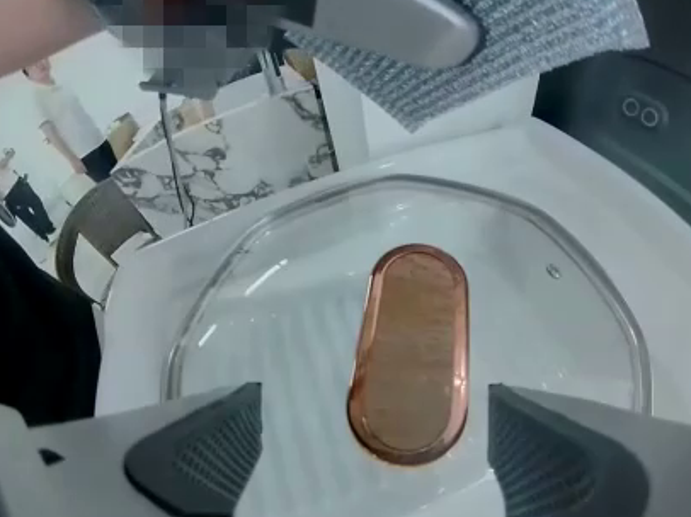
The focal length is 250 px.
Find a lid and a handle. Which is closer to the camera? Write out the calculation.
Lid: at (567, 330), depth ≈ 15.7 cm
Handle: at (409, 351), depth ≈ 7.8 cm
Depths: 7.8 < 15.7
Answer: handle
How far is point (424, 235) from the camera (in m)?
0.217
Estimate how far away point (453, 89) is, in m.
0.089
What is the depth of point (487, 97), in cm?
25.4
